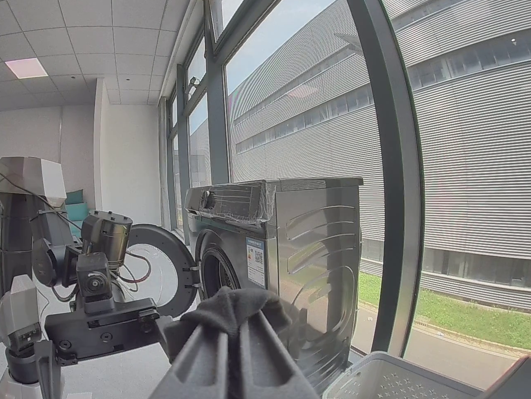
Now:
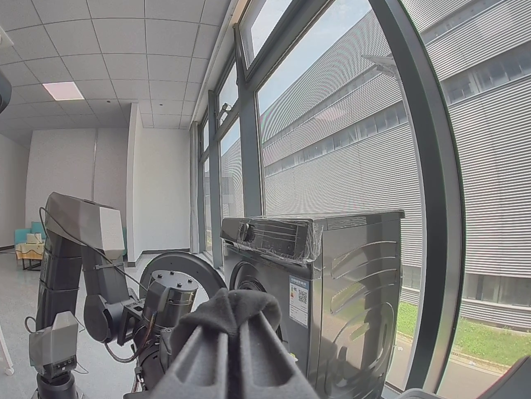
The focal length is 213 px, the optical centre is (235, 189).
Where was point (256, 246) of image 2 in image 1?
[216, 212]
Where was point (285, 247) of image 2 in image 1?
[241, 210]
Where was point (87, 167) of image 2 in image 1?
[52, 147]
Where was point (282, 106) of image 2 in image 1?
[254, 83]
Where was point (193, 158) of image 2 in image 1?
[162, 135]
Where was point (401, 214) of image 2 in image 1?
[361, 182]
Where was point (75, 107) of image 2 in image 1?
[39, 84]
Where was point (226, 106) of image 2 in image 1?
[194, 80]
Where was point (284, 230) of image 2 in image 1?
[240, 192]
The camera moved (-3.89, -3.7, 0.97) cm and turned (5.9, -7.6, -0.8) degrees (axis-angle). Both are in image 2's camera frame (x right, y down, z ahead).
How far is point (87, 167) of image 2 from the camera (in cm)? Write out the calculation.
Same point in image 1: (52, 147)
Lens distortion: too large to triangulate
Depth: about 465.8 cm
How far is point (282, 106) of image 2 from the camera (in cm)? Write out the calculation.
Same point in image 1: (254, 83)
Lens distortion: too large to triangulate
Depth: about 163.3 cm
